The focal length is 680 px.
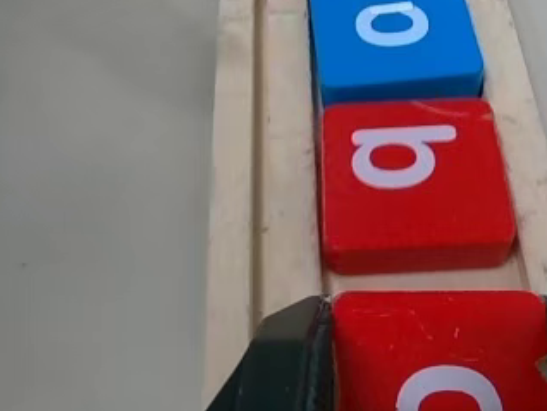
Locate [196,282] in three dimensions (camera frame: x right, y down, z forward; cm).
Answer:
(-1.2, 1.3, 11.3)

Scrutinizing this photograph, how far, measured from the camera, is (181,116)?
0.136 metres

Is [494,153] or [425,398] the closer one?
[425,398]

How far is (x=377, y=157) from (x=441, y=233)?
0.058 ft

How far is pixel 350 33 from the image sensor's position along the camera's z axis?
0.425 feet

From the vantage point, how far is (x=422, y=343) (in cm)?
8.9

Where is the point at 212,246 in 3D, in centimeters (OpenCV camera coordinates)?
(-1.0, 0.7, 11.4)

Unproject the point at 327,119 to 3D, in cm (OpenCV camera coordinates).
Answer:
(1.0, -1.5, 12.0)

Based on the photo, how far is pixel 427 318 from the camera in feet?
0.294

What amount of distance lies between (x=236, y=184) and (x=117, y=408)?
4.1 centimetres

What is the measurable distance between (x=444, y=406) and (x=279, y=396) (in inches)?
1.05

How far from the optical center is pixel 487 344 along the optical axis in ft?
0.286

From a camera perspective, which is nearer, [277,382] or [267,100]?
[277,382]

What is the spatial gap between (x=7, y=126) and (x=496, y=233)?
0.311ft

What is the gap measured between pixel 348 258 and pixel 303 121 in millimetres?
29

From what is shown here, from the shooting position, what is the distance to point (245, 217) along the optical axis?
115mm

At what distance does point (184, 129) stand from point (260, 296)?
4.1cm

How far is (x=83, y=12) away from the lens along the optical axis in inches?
6.19

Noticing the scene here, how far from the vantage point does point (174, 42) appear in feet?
0.486

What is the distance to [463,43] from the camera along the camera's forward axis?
0.408 feet
